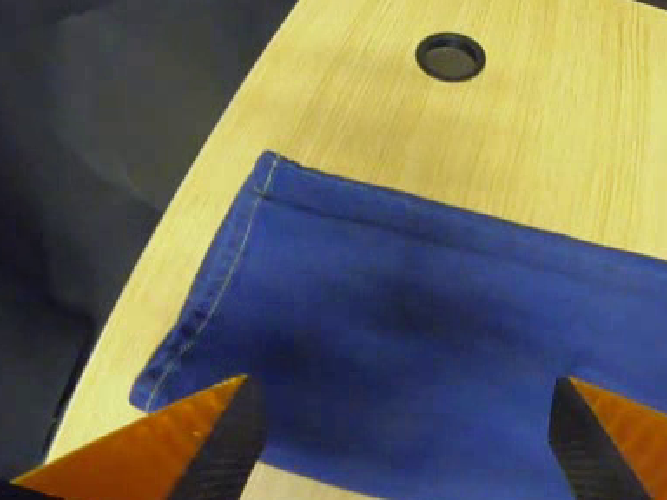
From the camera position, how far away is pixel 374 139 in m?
0.399

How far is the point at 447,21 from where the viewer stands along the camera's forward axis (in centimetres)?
44.2

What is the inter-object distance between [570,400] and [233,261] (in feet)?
0.842

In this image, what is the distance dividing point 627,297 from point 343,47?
0.318 metres

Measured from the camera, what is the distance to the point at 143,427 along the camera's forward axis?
0.125m

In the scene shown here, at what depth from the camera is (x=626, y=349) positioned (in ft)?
1.054

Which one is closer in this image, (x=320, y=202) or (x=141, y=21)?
(x=320, y=202)

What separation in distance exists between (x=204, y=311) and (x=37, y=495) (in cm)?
26.5

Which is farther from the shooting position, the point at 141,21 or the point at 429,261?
the point at 141,21

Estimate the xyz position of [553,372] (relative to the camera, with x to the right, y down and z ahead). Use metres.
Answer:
(0.133, 0.091, 0.320)

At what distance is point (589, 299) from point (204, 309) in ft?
0.814

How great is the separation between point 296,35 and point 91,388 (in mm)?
356

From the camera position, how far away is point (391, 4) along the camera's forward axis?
454 mm

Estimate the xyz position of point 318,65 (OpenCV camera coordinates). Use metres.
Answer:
(-0.014, -0.170, 0.431)

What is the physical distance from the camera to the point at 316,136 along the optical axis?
15.83 inches

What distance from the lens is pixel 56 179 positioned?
0.719m

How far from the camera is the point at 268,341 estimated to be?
0.338 metres

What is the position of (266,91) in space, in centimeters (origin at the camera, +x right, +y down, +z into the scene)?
(-5.5, -14.1, 42.1)

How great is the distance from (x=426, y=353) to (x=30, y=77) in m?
0.564

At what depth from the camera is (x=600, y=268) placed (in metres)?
0.343

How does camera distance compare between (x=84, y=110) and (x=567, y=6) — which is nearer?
(x=567, y=6)
